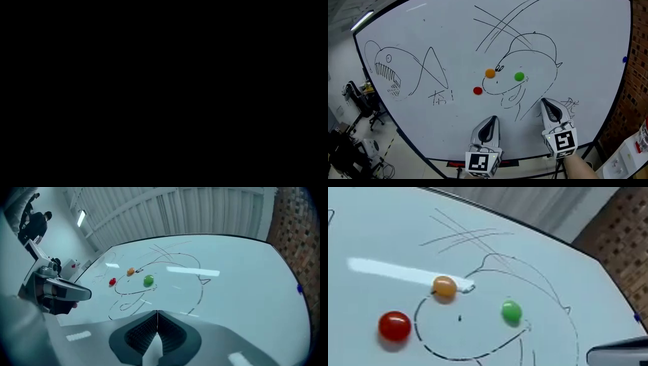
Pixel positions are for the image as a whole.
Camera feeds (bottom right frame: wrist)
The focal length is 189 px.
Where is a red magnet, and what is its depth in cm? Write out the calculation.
Location: (393, 328)
Edges: (378, 327), (411, 327)
Size in the image = 411 − 378 = 33 px
Real size ≈ 2.8 cm
Distance = focal length × real size / size in the image = 189 × 2.8 / 33 = 16.0 cm
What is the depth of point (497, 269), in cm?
30.3
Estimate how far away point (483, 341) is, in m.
0.20
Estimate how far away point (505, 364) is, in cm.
19.5
